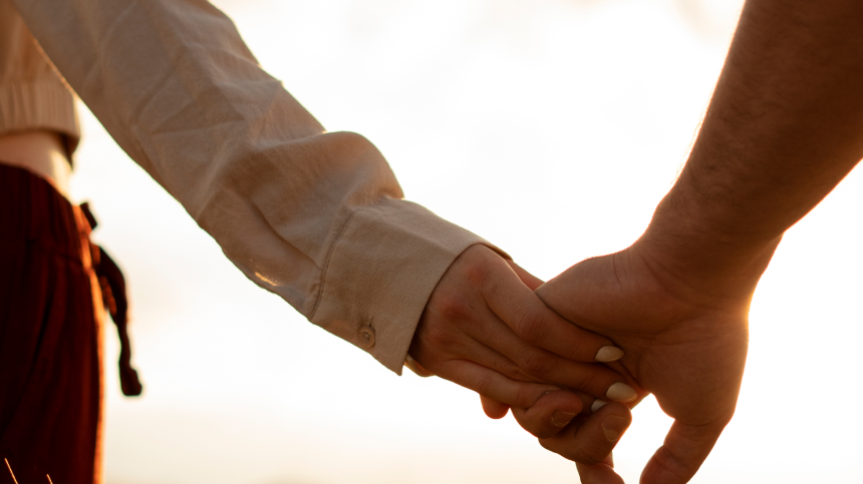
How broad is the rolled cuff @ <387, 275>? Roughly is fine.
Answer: Around 0.09 m.
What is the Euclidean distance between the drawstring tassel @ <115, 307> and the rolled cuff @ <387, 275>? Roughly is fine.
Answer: Around 0.18 m.
